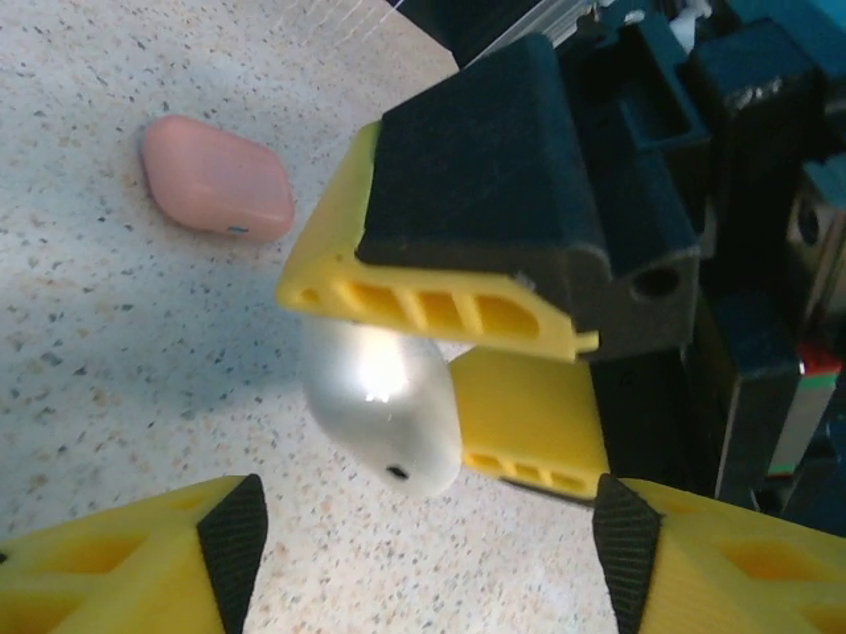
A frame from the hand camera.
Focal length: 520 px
What would you say the width of the salmon-pink charging case at <216, 181> is? Reply in plain English.
=> The salmon-pink charging case at <216, 181> is approximately 5.8 cm in width.
